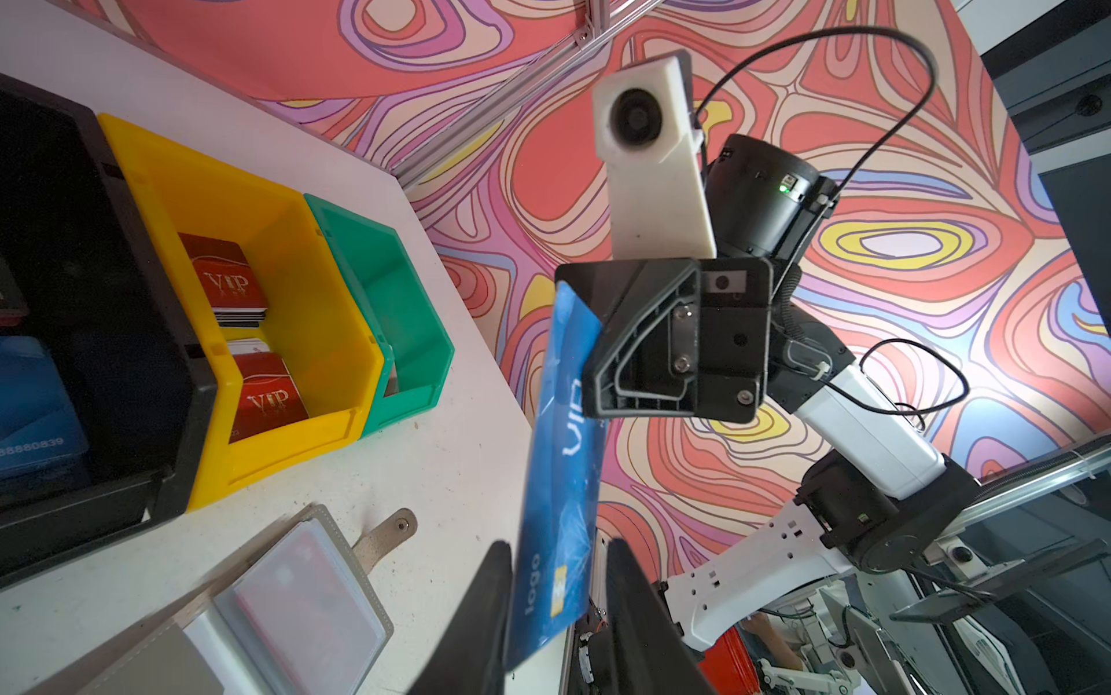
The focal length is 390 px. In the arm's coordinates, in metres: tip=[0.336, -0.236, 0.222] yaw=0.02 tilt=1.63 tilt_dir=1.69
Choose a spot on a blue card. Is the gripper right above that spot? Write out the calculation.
Blue card: pixel (559, 458)
Going straight down, the gripper lands at: (546, 570)
Offset right in the picture ≈ -0.014 m (measured in the arm's xy plane; from this camera angle, the point appears right of the landing spot)
Offset up in the picture ≈ 0.017 m
Picture right, in the arm's axes = (cos(yaw), sin(yaw)) = (cos(0.02), sin(0.02)) = (1.000, 0.020)
Picture up, in the arm's axes = (-sin(yaw), cos(yaw)) = (-0.020, 1.000)
Move = offset right × picture right + offset up × picture up = -0.014 × (1.000, 0.020) + 0.017 × (-0.020, 1.000) = (-0.014, 0.017) m
Goal = tip + move = (0.336, -0.236) + (-0.014, 0.017) = (0.322, -0.219) m
Length of the move = √((-0.014)² + 0.017²) = 0.022 m
Lined up (within 0.02 m)? 0.022 ≥ 0.02, so no
